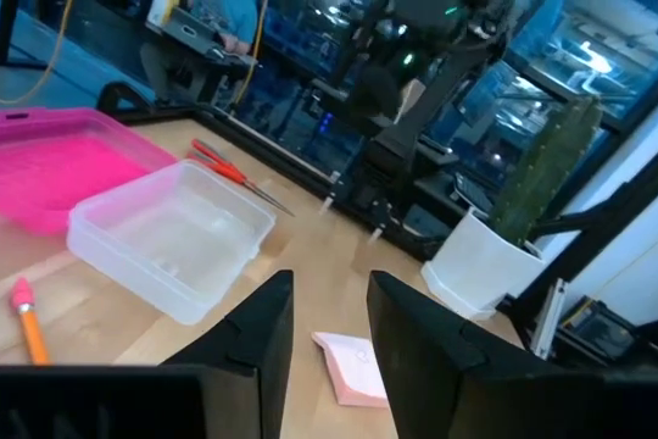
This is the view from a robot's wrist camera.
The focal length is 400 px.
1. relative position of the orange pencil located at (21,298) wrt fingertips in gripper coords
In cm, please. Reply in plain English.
You'd move 19.4 centimetres to the left, 8.1 centimetres down and 13.2 centimetres forward.
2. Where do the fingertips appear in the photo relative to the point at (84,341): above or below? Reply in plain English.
The fingertips appear above the point at (84,341) in the photo.
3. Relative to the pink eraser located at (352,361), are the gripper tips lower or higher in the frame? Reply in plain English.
In the frame, the gripper tips appear higher than the pink eraser located at (352,361).
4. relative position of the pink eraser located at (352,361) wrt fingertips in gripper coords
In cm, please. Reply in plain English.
You'd move 4.4 centimetres to the right, 19.3 centimetres down and 20.7 centimetres forward.
